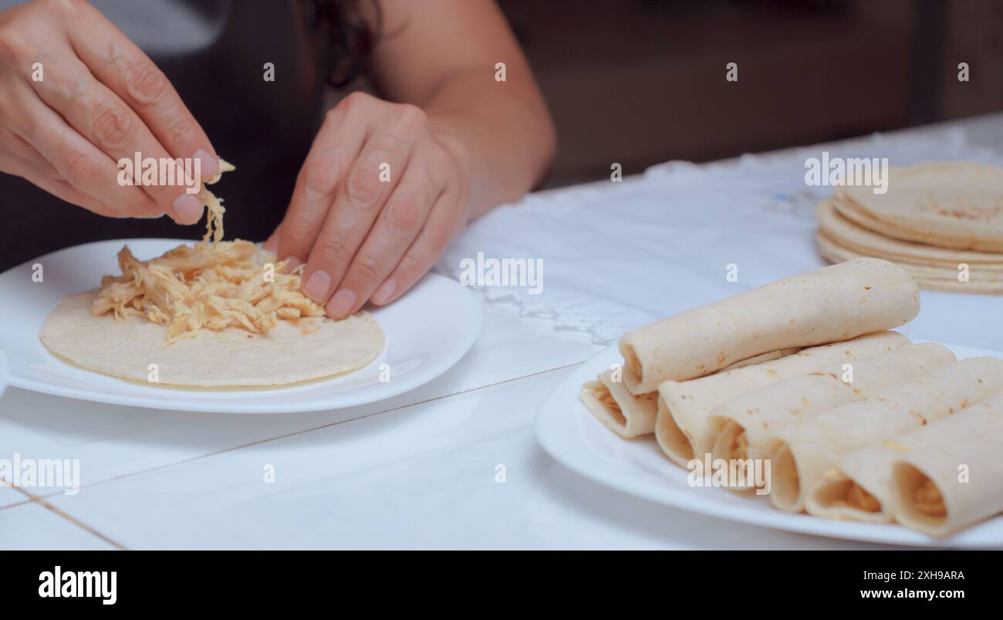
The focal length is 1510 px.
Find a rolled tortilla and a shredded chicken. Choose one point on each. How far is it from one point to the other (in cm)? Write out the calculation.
Rolled tortilla: at (769, 321), depth ~ 58.2 cm
Shredded chicken: at (207, 284), depth ~ 70.8 cm
Difference across the image ~ 24.2 cm
Depth difference = 70.8 - 58.2 = 12.6 cm
Straight-line distance = sqrt(difference across the image**2 + depth difference**2) = sqrt(24.2**2 + 12.6**2) = 27.3 cm
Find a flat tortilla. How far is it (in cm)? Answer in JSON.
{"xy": [210, 347], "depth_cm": 66.2}
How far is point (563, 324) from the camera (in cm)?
71.8
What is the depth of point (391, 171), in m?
0.75
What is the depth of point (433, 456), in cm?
59.0
